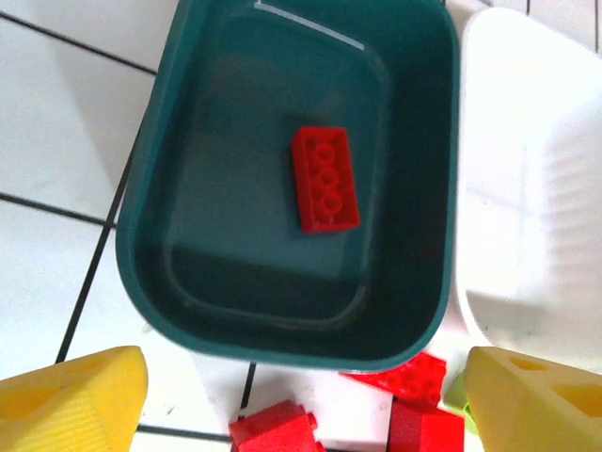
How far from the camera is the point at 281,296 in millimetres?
230

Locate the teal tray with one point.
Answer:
[155,198]

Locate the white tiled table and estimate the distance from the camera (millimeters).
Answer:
(56,123), 208 millimeters

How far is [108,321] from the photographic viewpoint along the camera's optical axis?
19.8cm

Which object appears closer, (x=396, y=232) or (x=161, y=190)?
(x=161, y=190)

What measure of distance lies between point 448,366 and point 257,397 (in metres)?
0.14

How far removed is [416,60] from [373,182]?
91mm

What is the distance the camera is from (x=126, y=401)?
8.4 centimetres

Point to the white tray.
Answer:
[527,188]

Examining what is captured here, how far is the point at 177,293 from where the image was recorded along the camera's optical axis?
0.688 ft

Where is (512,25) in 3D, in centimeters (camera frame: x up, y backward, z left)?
(14.6, -26.7, -15.4)

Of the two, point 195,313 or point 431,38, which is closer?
point 195,313

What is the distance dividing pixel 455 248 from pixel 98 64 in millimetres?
235

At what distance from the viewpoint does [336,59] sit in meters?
0.28

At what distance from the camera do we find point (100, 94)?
0.719ft

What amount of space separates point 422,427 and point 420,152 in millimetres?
167

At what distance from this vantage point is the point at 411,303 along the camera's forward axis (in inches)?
8.15

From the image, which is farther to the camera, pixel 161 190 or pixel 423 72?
pixel 423 72

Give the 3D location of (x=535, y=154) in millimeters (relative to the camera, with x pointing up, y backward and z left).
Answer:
(66, -330, -212)

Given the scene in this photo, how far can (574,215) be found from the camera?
302 mm
